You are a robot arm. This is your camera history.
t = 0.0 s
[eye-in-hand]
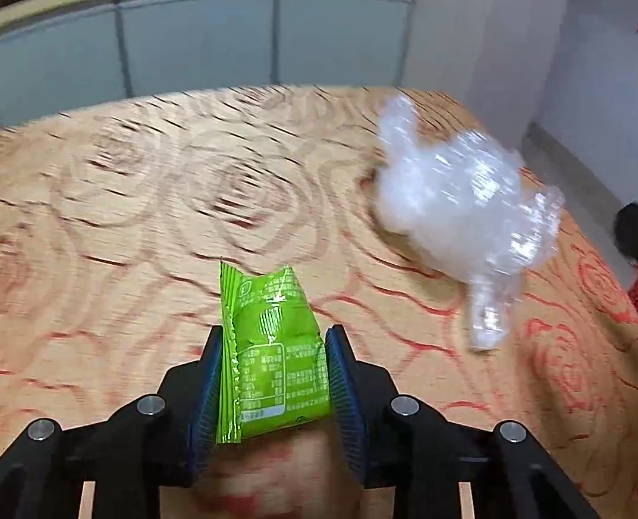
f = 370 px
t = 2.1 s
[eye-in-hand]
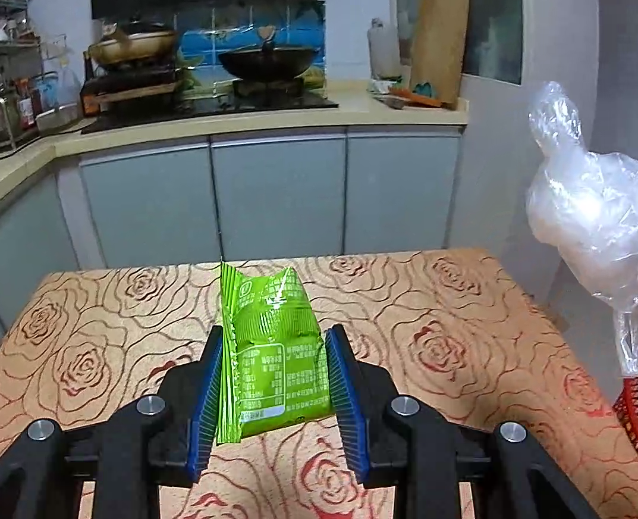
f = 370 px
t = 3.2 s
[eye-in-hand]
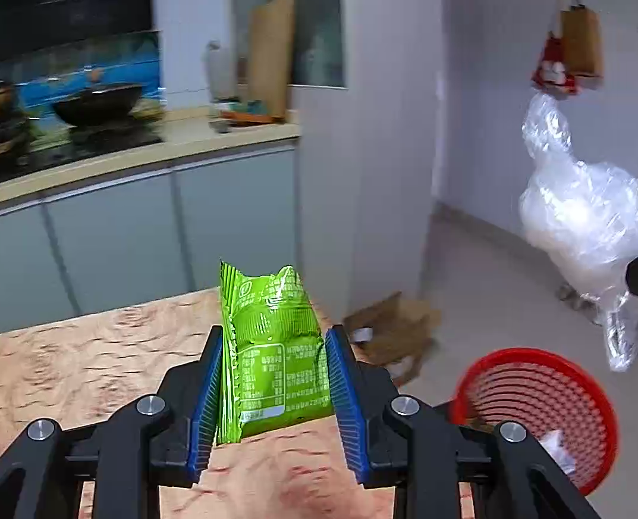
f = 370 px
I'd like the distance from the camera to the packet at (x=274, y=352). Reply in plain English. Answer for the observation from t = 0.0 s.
Roughly 100 mm.
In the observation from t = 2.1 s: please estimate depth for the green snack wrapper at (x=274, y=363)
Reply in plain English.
Approximately 99 mm.
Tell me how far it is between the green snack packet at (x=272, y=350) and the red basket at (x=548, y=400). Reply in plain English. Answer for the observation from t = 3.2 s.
roughly 441 mm
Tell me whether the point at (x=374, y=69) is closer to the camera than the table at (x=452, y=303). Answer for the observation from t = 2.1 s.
no
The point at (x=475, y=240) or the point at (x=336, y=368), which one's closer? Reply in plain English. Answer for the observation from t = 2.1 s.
The closer one is the point at (x=336, y=368).
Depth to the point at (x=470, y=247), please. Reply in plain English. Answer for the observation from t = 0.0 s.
Roughly 159 mm.
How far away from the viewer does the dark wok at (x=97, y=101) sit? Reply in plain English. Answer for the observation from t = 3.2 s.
Estimated at 802 mm.
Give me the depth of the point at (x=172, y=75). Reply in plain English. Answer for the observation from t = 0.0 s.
I'd estimate 730 mm.
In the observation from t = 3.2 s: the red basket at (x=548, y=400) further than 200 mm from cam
yes
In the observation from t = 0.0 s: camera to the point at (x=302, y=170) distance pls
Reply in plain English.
242 mm, roughly.
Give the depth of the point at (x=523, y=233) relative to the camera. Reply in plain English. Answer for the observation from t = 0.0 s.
I'd say 157 mm.
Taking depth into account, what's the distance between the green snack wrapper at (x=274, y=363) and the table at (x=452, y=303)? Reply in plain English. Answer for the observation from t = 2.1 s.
Around 350 mm, point to point.
